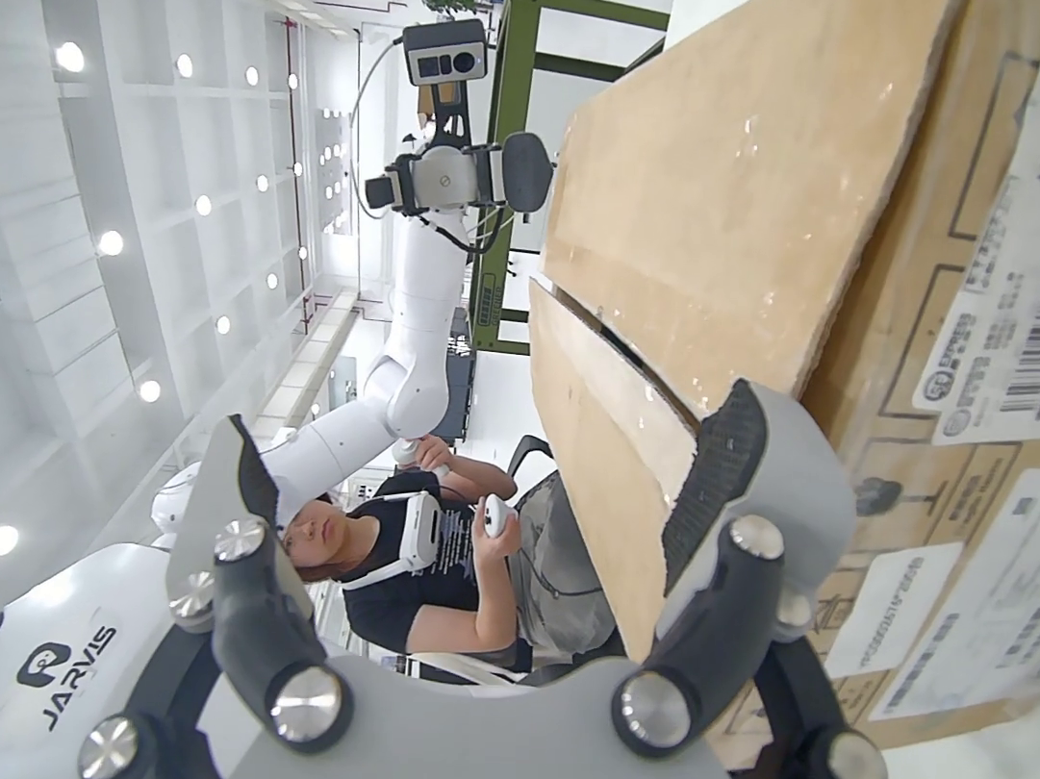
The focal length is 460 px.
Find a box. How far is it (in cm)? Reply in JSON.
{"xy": [859, 196], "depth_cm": 7.9}
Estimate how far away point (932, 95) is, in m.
0.07
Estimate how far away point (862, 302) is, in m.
0.08
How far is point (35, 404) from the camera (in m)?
3.90
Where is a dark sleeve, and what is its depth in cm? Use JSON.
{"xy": [381, 619], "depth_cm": 87.1}
